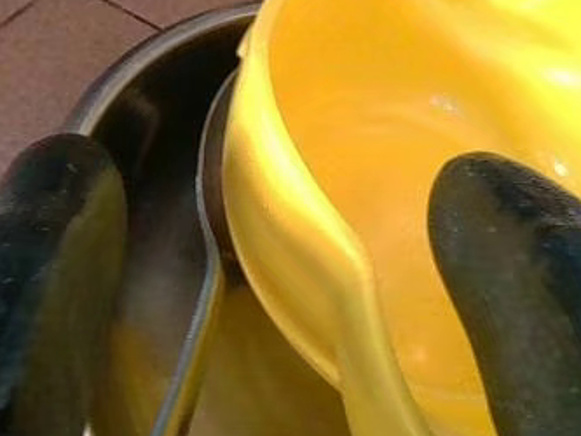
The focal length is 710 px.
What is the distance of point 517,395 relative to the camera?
81mm

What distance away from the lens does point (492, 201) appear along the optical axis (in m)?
0.093

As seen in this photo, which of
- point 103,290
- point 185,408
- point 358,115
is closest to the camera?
point 103,290

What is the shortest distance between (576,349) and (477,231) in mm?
28

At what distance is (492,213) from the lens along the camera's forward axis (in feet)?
0.302

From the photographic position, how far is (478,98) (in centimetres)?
18.3

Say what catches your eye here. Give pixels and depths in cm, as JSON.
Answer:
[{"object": "metal spoon", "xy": [173, 412], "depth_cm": 11.5}]

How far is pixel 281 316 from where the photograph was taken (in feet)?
0.404

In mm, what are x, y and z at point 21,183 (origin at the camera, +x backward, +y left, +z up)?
(-84, 33, 4)

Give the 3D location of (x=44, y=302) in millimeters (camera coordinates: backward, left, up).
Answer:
(-66, 23, -8)

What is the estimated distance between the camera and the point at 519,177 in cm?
9.5

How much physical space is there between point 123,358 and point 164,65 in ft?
0.213

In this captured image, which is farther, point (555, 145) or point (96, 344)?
point (555, 145)

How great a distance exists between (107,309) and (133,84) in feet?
0.231

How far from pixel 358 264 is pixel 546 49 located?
0.366 ft

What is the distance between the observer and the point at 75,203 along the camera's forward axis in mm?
81

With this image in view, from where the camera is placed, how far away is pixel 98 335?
3.35 inches
